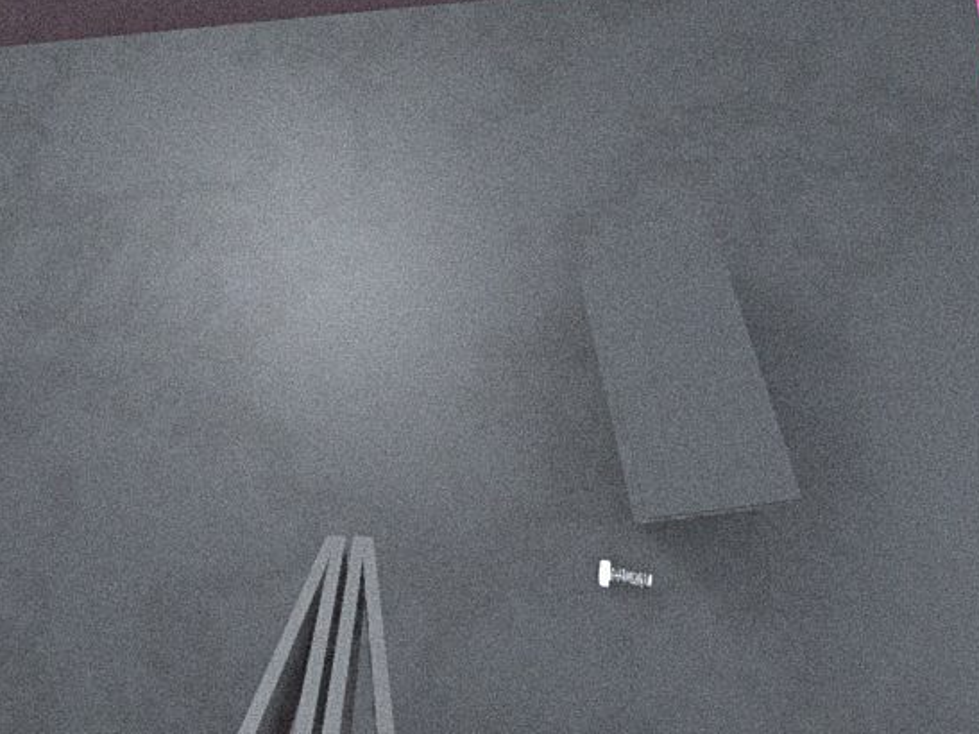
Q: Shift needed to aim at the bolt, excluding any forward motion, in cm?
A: right: 10.4 centimetres, then down: 17.8 centimetres
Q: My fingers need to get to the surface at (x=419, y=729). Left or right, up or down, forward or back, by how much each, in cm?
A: right: 0.6 centimetres, then down: 24.9 centimetres, then forward: 12.1 centimetres
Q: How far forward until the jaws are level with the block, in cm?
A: 17.3 centimetres
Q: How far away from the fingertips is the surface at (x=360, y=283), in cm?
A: 31.7 centimetres
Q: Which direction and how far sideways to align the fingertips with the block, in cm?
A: right: 12.2 centimetres
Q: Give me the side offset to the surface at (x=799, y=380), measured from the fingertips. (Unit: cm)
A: right: 20.1 centimetres
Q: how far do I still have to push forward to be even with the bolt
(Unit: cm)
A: 15.2 centimetres
